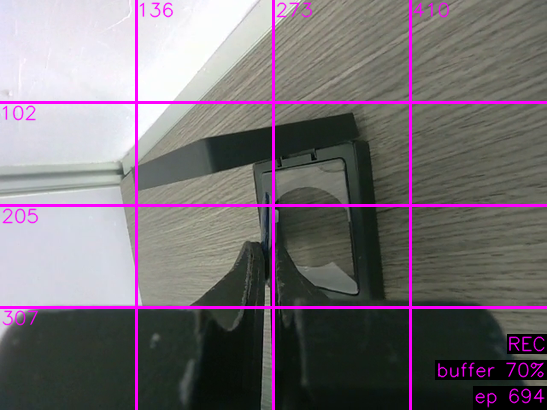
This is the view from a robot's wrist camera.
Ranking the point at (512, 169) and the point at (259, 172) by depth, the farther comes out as the point at (259, 172).
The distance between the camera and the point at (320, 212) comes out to 155 millimeters.
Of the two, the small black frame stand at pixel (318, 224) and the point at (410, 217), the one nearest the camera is the point at (410, 217).
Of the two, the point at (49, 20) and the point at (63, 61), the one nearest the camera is the point at (49, 20).
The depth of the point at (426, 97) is 115 millimeters.
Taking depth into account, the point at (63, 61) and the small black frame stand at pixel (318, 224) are 204 millimeters apart.
